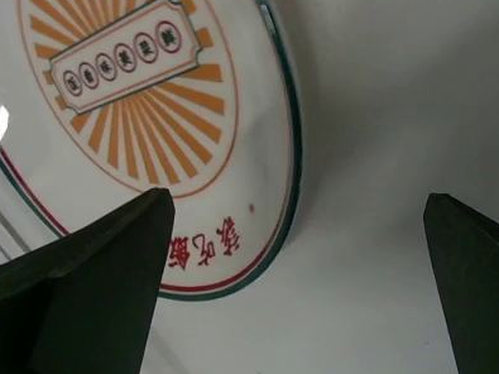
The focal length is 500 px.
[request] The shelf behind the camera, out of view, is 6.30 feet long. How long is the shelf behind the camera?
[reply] The shelf is 6.30 feet long.
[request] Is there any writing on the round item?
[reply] Yes, there is.
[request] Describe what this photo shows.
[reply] A round, pale dish with a printed sunburst design and Chinese characters sits on a plain, light surface. Two dark gripper fingers reach in from the lower left and the right, and the right side of the surface is in shadow.
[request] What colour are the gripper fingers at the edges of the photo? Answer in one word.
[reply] Black
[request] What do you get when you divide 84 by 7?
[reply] Dividing 84 by 7 gives 12.
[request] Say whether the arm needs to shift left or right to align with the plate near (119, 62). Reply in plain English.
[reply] To reach the plate near (119, 62), the hand has to go left.
